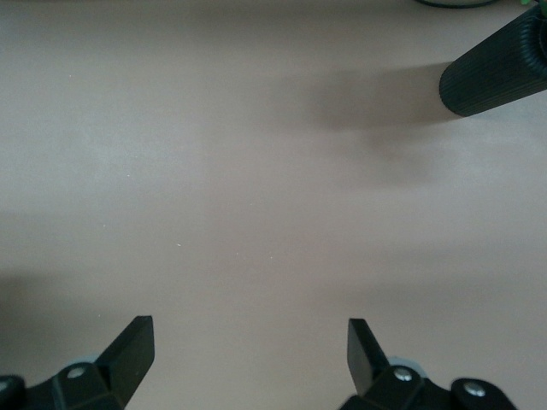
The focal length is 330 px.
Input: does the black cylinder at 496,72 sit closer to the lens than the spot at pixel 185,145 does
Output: yes
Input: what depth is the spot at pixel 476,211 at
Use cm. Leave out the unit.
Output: 56.9
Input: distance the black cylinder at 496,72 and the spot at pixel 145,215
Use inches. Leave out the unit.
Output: 21.9
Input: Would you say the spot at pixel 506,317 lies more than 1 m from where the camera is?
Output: no
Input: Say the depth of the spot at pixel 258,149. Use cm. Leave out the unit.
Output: 55.8
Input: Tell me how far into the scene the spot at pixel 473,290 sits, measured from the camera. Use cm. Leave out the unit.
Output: 57.9
